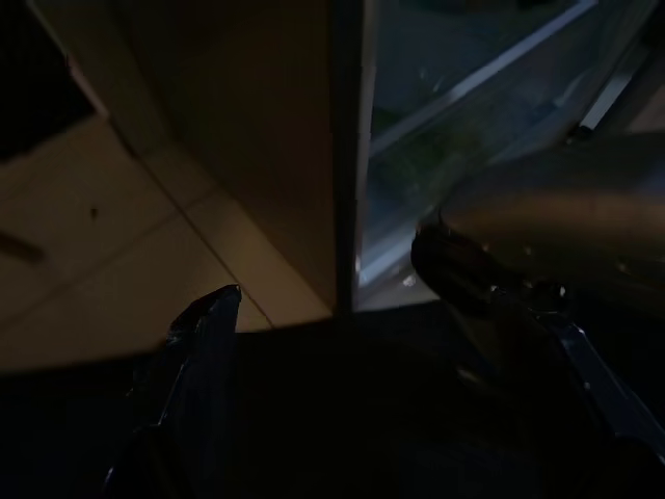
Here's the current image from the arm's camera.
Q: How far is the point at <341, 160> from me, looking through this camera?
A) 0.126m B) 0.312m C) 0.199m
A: B) 0.312m
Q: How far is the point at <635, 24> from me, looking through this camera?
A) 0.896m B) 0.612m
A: B) 0.612m
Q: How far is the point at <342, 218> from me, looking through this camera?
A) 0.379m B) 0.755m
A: A) 0.379m
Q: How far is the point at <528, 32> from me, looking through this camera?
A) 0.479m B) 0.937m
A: A) 0.479m
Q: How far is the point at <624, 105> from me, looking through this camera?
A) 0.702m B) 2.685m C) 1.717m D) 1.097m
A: A) 0.702m
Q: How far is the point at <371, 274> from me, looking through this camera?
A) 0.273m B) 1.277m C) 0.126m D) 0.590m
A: D) 0.590m
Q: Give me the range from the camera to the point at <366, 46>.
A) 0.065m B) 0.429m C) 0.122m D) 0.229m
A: D) 0.229m
